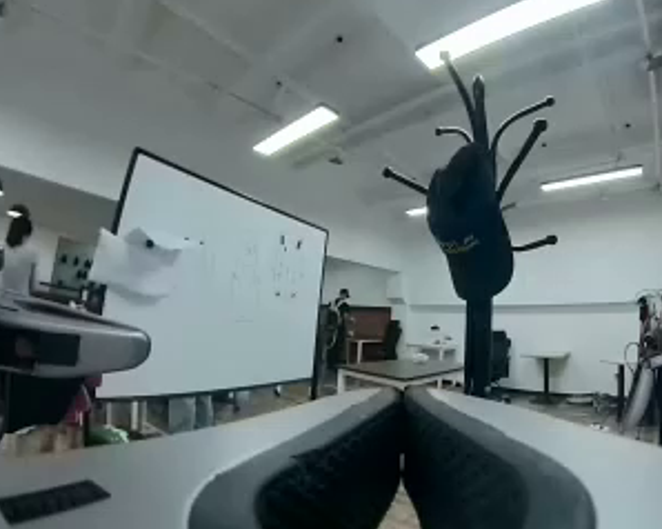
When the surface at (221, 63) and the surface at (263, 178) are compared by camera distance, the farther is the surface at (263, 178).
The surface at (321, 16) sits 2.8 meters from the camera.
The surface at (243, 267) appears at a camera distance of 1.7 meters.
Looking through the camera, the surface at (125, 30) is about 3.2 meters away.
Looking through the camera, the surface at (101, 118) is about 3.5 meters away.
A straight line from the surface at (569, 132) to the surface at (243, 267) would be 4.2 meters long.
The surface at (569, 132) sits 3.4 meters from the camera.
